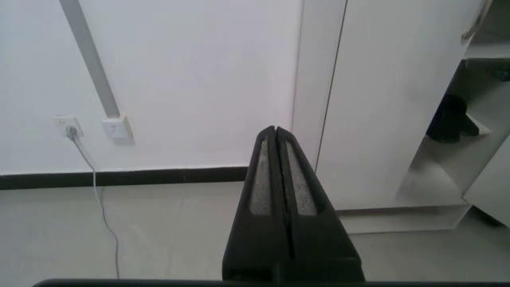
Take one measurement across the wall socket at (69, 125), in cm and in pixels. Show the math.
Physical size: about 7.8 cm
Endpoints: (55, 125), (78, 126)
Size in pixels = sqrt((78 - 55)^2 + (126 - 125)^2) = 23 px
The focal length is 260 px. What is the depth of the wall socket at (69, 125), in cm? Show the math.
Depth = focal length * physical size / size in pixels = 260 * 7.8 / 23 = 88.2 cm
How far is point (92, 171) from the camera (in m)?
0.999
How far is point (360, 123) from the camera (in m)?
0.621
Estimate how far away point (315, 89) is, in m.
0.584
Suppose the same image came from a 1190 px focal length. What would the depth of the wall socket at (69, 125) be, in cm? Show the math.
Depth = focal length * physical size / size in pixels = 1190 * 7.8 / 23 = 403.6 cm
